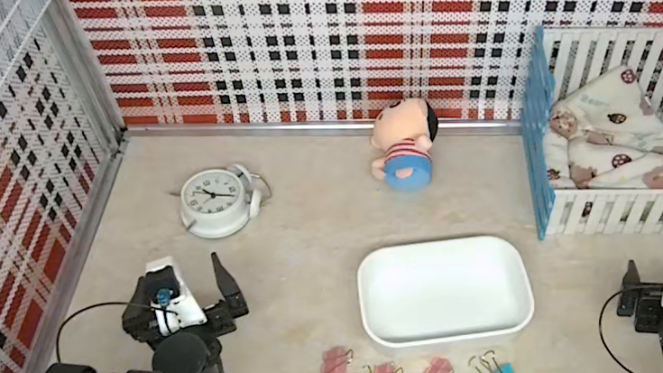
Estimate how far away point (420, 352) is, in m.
0.939
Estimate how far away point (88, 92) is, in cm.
116.2
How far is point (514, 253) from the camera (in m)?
0.988
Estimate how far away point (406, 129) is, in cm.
112.8
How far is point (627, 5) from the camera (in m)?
1.096
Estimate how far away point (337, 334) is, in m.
0.979
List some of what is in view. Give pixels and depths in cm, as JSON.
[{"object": "printed crib blanket", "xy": [609, 133], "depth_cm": 119.1}, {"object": "pink baby doll toy", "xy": [405, 128], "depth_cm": 113.1}, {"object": "white alarm clock", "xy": [216, 203], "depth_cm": 107.3}]
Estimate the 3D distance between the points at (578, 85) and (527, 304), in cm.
45.0
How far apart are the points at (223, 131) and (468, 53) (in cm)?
49.7
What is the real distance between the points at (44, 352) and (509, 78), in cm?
90.1
